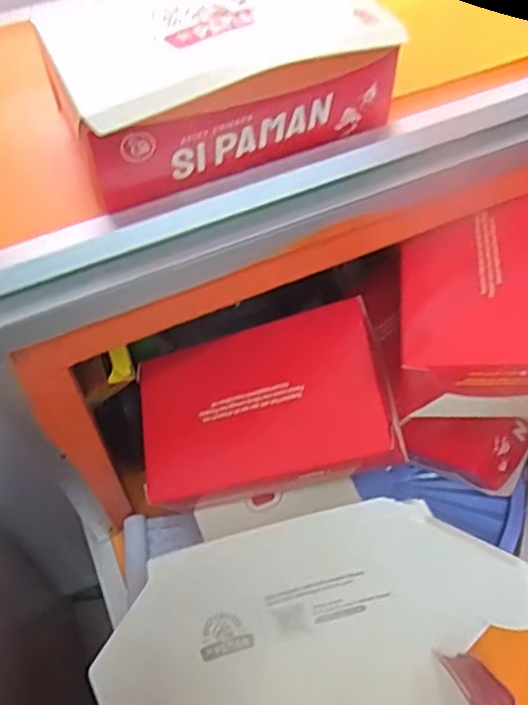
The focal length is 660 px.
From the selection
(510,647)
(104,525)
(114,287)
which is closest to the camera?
(114,287)

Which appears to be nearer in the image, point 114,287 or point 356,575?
point 114,287

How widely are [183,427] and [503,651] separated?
12.08 inches

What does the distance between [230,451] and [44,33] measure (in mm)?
277

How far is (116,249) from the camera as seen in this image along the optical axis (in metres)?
0.348

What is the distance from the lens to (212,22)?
1.136 ft

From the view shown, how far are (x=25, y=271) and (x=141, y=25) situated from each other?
0.142m

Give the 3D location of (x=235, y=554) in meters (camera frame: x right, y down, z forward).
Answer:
(-0.020, 0.139, 0.453)

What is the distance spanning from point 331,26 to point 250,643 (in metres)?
0.392

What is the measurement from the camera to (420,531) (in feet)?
1.488

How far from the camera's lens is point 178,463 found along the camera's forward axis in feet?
1.514

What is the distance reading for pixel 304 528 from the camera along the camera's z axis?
450 millimetres

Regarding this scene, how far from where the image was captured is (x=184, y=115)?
1.035ft

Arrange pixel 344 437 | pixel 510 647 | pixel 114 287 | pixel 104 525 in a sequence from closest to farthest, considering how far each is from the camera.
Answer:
pixel 114 287, pixel 344 437, pixel 510 647, pixel 104 525

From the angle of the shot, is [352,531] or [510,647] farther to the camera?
[510,647]

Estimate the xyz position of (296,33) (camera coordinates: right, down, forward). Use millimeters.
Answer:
(17, -163, 339)

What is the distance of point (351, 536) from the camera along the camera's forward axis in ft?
1.482

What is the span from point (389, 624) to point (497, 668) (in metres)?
0.112

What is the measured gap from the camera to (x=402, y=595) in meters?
0.461

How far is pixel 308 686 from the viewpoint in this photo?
46.3cm

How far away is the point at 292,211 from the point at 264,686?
0.328 metres

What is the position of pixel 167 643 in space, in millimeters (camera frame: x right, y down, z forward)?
(-66, 200, 453)

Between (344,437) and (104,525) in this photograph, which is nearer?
(344,437)
